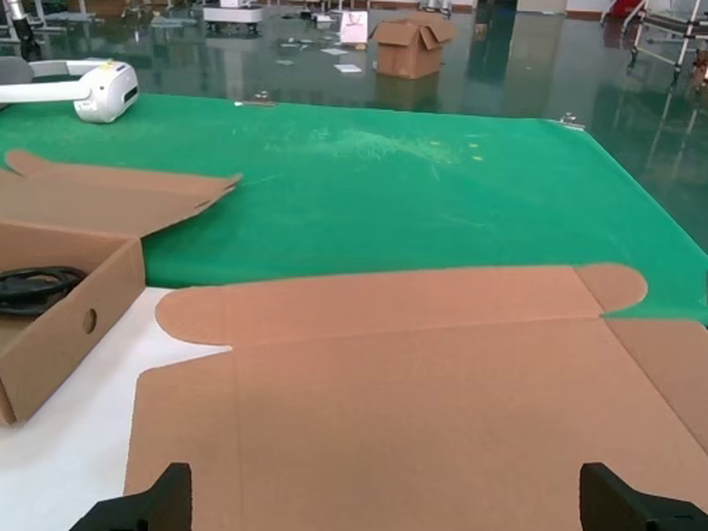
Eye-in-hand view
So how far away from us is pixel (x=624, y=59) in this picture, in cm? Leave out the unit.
455.8
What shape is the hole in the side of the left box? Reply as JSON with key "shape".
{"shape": "round"}
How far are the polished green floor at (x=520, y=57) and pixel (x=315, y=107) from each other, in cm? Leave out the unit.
410.0
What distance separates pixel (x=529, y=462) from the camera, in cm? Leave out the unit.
32.3
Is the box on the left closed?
No, its lid is open.
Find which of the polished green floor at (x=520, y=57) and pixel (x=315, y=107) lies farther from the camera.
polished green floor at (x=520, y=57)
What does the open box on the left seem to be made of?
Brown cardboard
